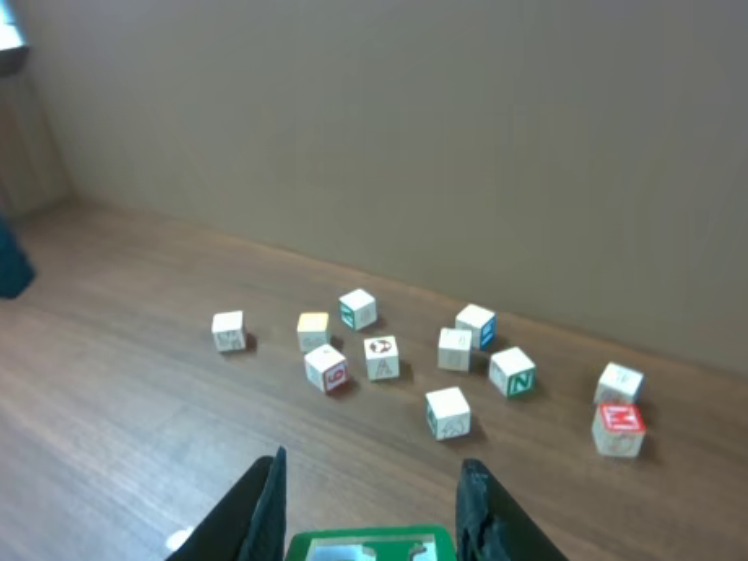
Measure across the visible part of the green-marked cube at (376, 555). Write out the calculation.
Physical size ~ 2.7 cm
Opposite edges: (287, 555), (452, 555)
Size in the image = 452 - 287 = 165 px
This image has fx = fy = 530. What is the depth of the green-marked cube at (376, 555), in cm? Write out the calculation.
Depth = focal length * physical size / size in the image = 530 * 2.7 / 165 = 8.7 cm
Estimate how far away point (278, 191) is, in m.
0.70
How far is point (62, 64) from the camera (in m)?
0.80
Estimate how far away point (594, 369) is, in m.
0.52
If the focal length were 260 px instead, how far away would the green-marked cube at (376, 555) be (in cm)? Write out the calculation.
Depth = focal length * physical size / size in the image = 260 * 2.7 / 165 = 4.3 cm
